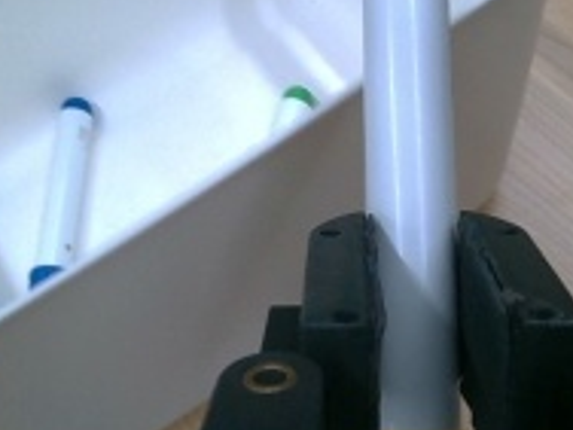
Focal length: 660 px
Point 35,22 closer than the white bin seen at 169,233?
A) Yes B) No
B) No

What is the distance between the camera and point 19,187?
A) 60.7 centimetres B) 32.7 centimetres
B) 32.7 centimetres

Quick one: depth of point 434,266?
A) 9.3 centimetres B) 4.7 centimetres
A) 9.3 centimetres

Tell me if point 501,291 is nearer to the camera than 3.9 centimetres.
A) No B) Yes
A) No

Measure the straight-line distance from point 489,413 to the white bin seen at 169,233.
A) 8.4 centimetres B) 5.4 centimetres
A) 8.4 centimetres

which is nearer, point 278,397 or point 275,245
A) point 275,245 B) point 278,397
B) point 278,397

